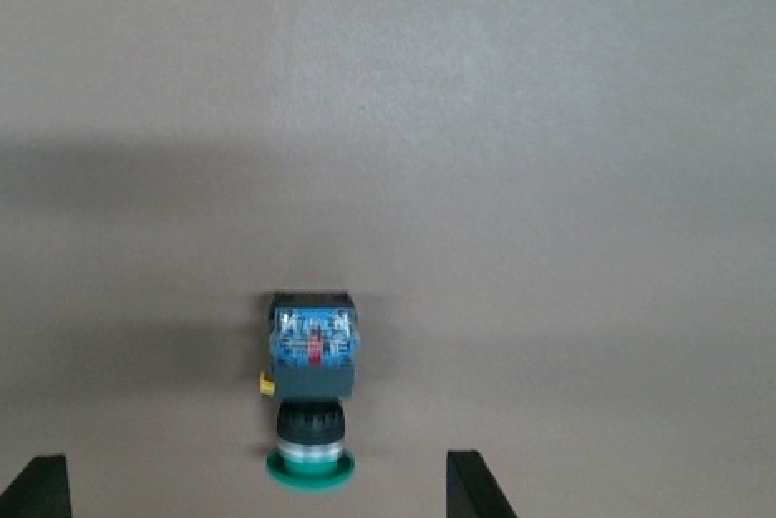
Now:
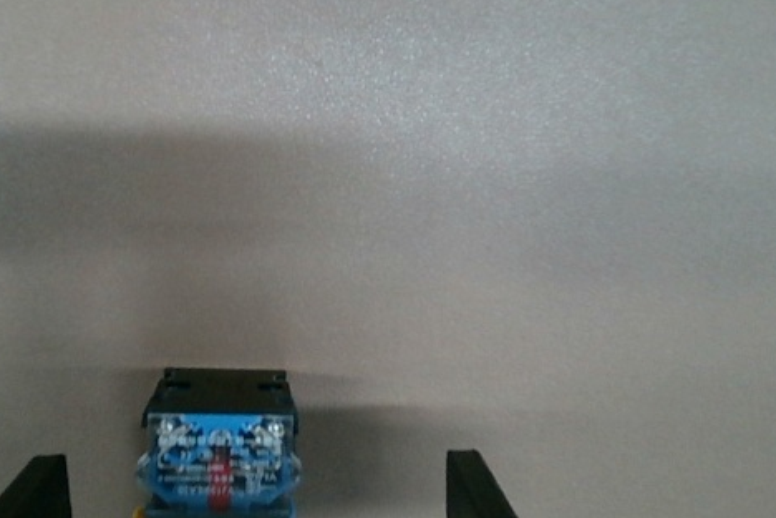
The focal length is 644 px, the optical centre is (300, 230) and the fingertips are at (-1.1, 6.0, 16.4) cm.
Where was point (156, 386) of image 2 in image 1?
[273, 298]
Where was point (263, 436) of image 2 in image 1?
[339, 321]
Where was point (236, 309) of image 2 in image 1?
[321, 255]
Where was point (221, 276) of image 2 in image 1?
[312, 235]
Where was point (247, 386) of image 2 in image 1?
[327, 298]
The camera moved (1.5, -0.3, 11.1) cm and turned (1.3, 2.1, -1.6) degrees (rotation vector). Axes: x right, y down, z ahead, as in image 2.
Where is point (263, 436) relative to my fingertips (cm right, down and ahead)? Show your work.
In image 1: (339, 321)
Lens distortion: small
Corrected for the turn = (339, 321) rotated by (-1.3, -2.1, 1.6) degrees = (313, 337)
Shift in y = 337 − 436 = -99 px
Pixels from centre = 337 − 230 = 107 px
Depth = (focal length × move down − pixels from centre × move ahead) ÷ shift = (644 × (-0.3) − 107 × 11.1) ÷ (-99) = (-193.2 − 1187.7) ÷ (-99) = -1380.9 ÷ (-99) = 13.9 cm
Right of the camera = (x − centre x) × depth ÷ focal length = (263 − 300) × 13.9 ÷ 644 = -0.8 cm
Down from the camera = (y − centre y) × depth ÷ focal length = (436 − 230) × 13.9 ÷ 644 = 4.4 cm
From the fingertips = (right, down, depth) − fingertips = (-0.8, 4.4, 13.9) − (-1.1, 6.0, 16.4) = (0.3, -1.6, -2.5) cm
Is that point where the fingertips would close? maybe
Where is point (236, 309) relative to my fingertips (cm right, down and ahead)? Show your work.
In image 1: (321, 255)
Lens distortion: small
Corrected for the turn = (321, 255) rotated by (-1.3, -2.1, 1.6) degrees = (296, 270)
Shift in x = 296 − 236 = 60 px
Pixels from centre = 296 − 300 = -4 px
Depth = (focal length × move right − pixels from centre × move ahead) ÷ shift = (644 × 1.5 − (-4) × 11.1) ÷ 60 = (966 − (-44.4)) ÷ 60 = 1010.4 ÷ 60 = 16.8 cm
Right of the camera = (x − centre x) × depth ÷ focal length = (236 − 300) × 16.8 ÷ 644 = -1.7 cm
Down from the camera = (y − centre y) × depth ÷ focal length = (309 − 230) × 16.8 ÷ 644 = 2.1 cm
From the fingertips = (right, down, depth) − fingertips = (-1.7, 2.1, 16.8) − (-1.1, 6.0, 16.4) = (-0.6, -3.9, 0.4) cm
Is that point where the fingertips would close? no
